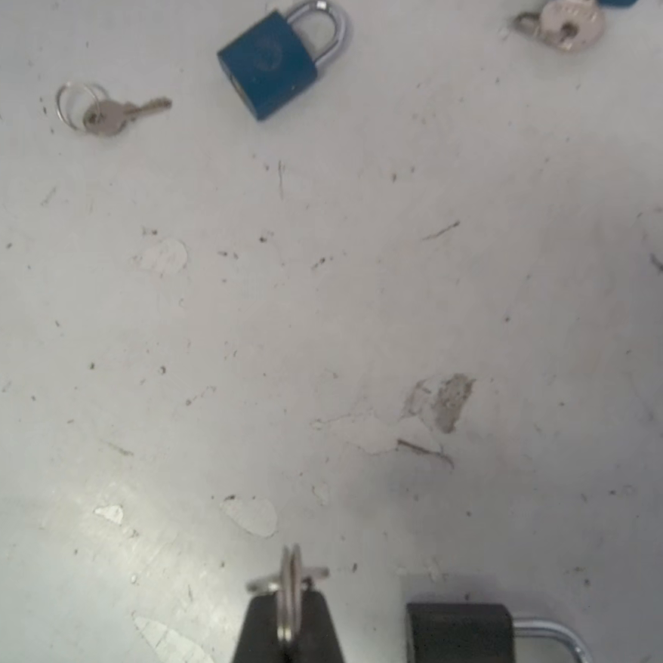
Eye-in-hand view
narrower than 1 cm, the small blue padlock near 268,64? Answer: nope
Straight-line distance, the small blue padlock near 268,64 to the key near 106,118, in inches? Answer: Roughly 2.3 in in a straight line.
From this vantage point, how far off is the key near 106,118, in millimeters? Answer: About 178 mm from the camera.
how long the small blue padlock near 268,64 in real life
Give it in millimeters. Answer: Around 46 mm long.
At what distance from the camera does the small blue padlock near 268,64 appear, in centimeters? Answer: 16.6 cm from the camera.
